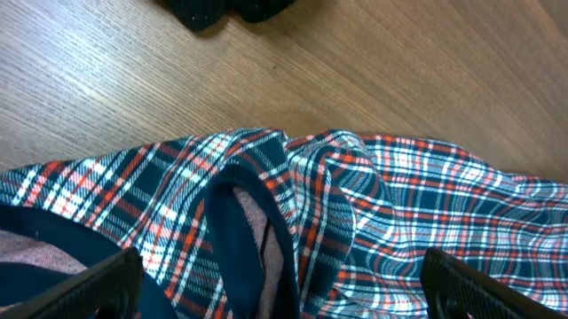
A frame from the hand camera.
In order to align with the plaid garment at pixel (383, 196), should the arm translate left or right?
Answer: right
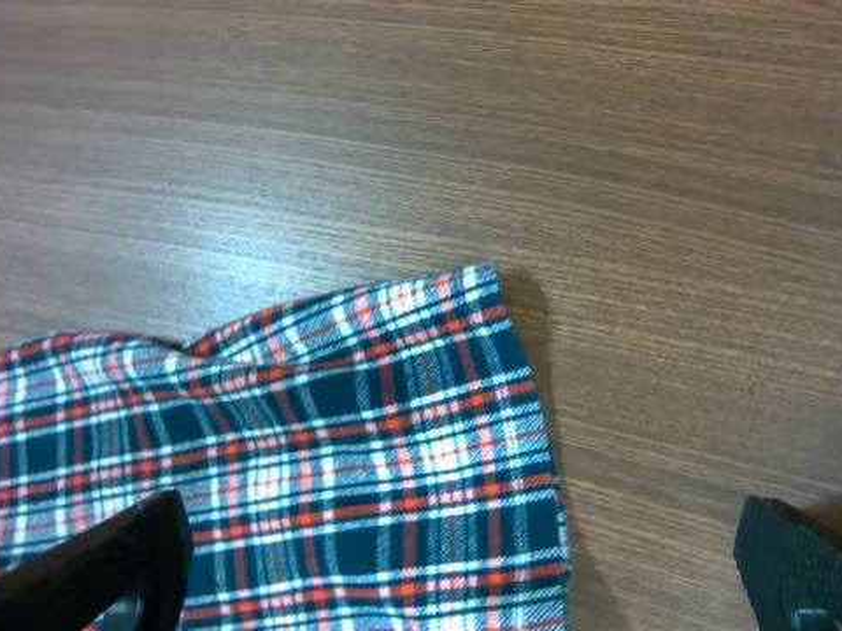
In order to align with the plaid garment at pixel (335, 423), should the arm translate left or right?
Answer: left
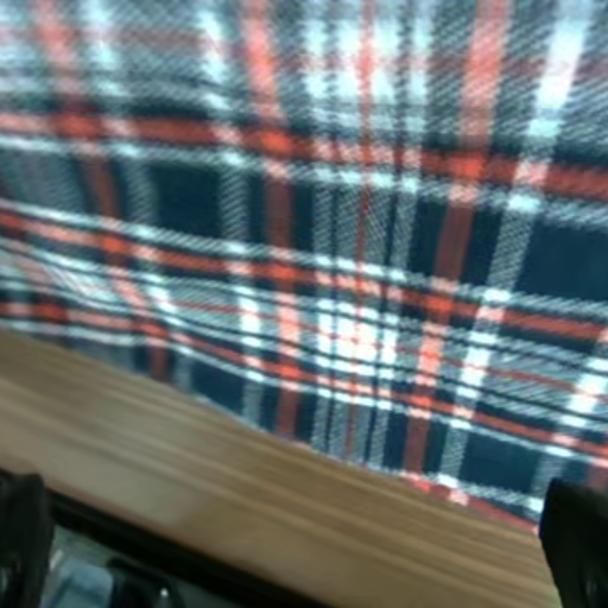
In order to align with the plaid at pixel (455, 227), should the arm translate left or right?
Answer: right
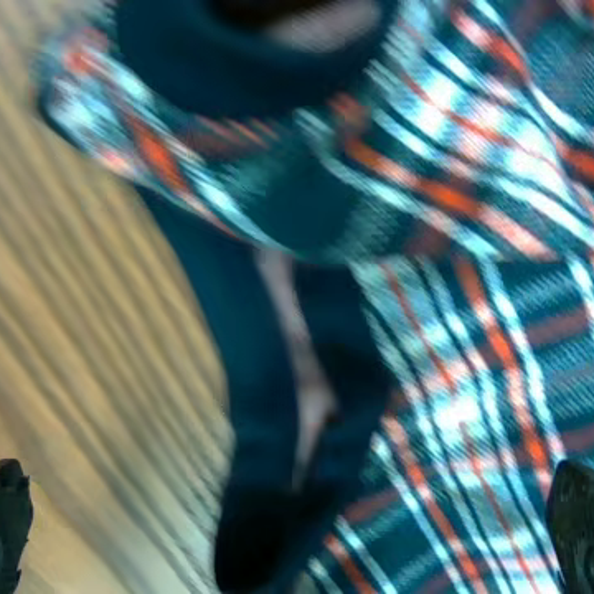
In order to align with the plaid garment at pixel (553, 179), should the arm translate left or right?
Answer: right
